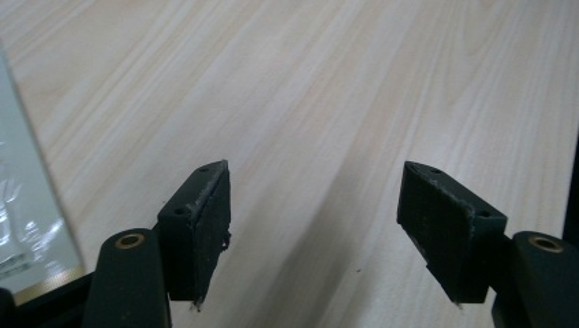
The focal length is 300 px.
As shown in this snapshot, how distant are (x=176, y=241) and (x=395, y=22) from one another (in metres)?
0.173

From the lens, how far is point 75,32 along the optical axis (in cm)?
15.1

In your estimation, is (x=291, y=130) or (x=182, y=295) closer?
(x=182, y=295)

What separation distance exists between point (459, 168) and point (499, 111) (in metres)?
0.045

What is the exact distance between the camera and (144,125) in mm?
137

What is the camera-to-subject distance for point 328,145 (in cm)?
14.3

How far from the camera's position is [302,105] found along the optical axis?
5.86 inches

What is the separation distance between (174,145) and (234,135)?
28 millimetres

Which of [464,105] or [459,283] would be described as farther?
[464,105]

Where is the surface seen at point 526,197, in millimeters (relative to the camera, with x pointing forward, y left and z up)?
(142, -114, -16)

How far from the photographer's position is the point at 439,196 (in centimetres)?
6.7

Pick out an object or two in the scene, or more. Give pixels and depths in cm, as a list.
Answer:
- green snack packet (23, 205): 11.6 cm

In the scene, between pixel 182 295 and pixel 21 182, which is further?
pixel 21 182

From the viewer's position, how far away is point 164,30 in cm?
15.7

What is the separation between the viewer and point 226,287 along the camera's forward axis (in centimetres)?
11.7

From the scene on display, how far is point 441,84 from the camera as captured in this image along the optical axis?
0.162 meters

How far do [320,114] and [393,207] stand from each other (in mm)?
57

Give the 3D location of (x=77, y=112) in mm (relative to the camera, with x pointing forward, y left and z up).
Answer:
(136, 98, 24)
